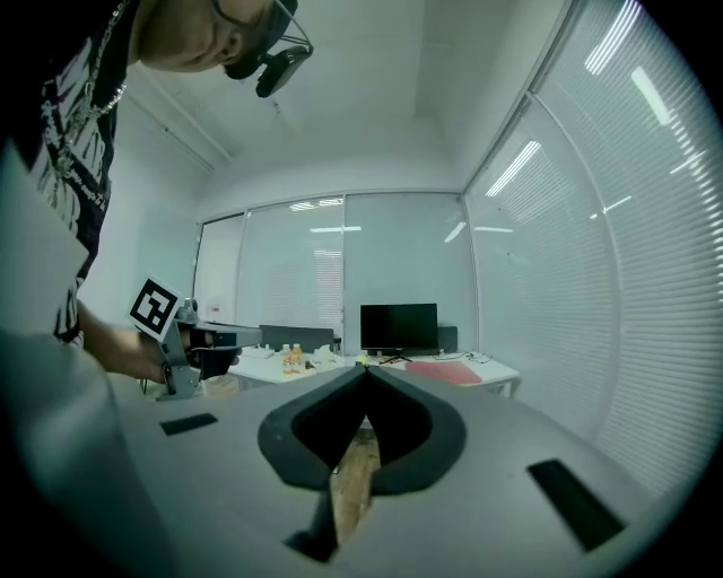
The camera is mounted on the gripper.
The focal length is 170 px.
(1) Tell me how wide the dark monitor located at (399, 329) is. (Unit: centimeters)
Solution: 35.5
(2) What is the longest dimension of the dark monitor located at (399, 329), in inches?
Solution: 24.4
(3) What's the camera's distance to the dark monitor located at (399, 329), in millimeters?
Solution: 1319
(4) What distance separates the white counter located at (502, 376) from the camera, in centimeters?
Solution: 81.1
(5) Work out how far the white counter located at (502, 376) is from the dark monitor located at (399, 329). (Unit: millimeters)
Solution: 796
